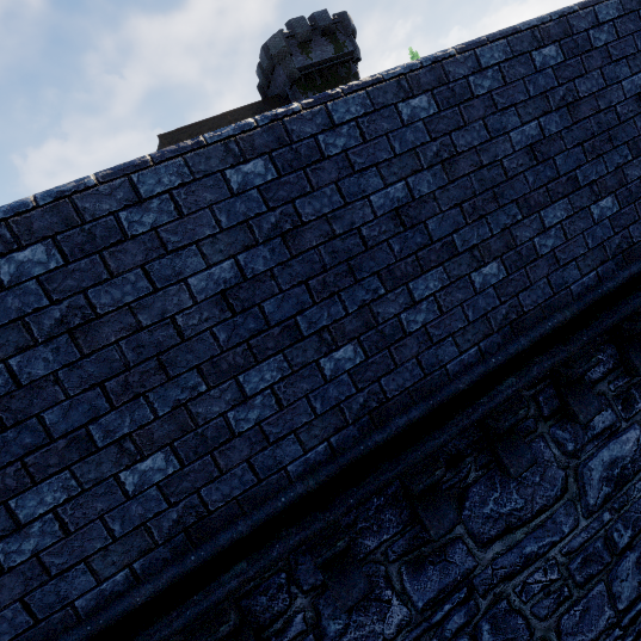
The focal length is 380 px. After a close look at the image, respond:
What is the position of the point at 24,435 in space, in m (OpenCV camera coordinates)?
(-1.78, 0.69, 2.28)

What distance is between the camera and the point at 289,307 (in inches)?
109

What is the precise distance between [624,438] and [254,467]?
4341 mm

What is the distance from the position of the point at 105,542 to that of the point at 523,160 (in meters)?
4.36

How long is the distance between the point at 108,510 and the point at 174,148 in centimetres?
239

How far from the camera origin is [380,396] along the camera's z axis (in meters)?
2.98

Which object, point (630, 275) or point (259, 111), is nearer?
point (630, 275)

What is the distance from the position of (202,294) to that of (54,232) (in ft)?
3.11

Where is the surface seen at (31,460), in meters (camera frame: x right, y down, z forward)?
(-1.75, 0.84, 2.29)

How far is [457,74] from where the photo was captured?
3.22 meters

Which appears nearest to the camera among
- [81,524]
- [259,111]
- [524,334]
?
[81,524]

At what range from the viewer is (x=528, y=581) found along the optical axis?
13.1 feet

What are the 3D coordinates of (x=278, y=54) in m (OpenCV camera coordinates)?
(-3.46, -21.78, 31.16)

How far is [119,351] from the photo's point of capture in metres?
2.44

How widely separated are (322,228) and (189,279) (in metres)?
1.03

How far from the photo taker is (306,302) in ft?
9.21

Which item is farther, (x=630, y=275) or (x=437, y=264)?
(x=630, y=275)

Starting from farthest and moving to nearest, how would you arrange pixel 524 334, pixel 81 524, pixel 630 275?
1. pixel 630 275
2. pixel 524 334
3. pixel 81 524

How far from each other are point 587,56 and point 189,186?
12.9ft

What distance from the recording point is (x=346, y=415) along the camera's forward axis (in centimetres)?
289

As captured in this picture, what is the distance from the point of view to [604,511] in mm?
4323

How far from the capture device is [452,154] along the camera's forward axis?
3195mm
